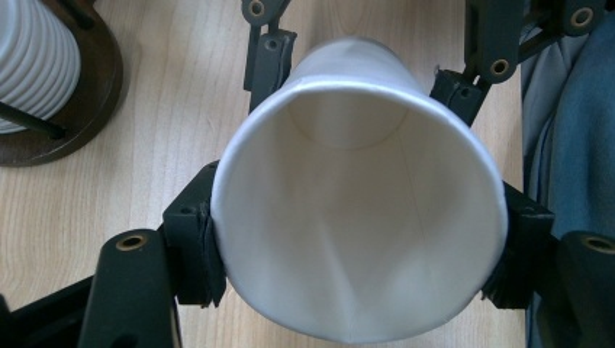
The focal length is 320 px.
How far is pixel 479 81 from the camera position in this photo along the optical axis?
0.087 metres

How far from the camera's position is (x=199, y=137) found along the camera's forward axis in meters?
0.187

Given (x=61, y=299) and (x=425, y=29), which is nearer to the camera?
(x=61, y=299)

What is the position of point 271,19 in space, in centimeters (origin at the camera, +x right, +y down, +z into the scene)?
(-1.0, -4.1, 8.4)

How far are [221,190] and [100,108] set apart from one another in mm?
146

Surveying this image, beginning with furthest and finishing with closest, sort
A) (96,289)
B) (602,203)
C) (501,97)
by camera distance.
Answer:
(501,97)
(602,203)
(96,289)

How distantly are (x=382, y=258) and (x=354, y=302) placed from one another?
1.6cm

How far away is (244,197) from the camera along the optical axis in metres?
0.083

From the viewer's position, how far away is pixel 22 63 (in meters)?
0.136

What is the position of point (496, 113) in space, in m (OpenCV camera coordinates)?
(0.129, -0.041, 0.214)

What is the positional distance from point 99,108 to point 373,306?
17.4 centimetres

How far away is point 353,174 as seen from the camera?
131 mm

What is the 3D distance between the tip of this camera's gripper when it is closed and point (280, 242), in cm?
3.2

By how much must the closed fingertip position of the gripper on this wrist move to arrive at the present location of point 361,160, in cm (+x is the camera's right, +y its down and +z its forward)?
(1.3, -0.8, 2.3)

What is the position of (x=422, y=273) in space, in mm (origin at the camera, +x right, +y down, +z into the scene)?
(31, 27, 86)

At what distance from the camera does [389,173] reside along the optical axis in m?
0.119

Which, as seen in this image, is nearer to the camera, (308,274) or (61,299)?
(61,299)

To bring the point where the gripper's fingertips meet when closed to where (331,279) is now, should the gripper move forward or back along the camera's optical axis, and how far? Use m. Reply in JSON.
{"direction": "back", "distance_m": 0.019}

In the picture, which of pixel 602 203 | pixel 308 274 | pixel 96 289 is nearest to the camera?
pixel 96 289

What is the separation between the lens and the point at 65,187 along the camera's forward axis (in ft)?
0.571

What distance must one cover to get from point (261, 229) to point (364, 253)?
33 millimetres

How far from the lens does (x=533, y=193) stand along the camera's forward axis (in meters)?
0.202

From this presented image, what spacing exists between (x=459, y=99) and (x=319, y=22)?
14.8 centimetres

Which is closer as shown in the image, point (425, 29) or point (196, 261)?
point (196, 261)

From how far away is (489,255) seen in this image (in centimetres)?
7.0

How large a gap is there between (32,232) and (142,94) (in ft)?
0.313

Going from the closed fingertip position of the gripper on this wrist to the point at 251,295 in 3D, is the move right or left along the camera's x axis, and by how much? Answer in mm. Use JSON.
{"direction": "left", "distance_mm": 24}
